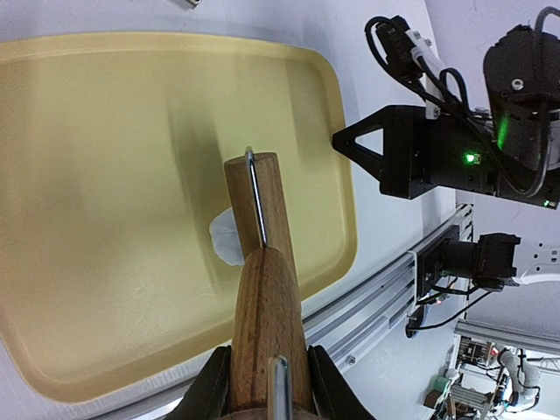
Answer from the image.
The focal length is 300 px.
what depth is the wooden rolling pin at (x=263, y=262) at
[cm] 12.5
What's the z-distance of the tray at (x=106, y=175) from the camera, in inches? 6.3
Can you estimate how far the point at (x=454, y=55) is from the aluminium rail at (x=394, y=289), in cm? 51.0
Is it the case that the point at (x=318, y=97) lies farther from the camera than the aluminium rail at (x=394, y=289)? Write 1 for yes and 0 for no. 0
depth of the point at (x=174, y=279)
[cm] 19.1
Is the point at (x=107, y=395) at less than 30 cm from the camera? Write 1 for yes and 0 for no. 1
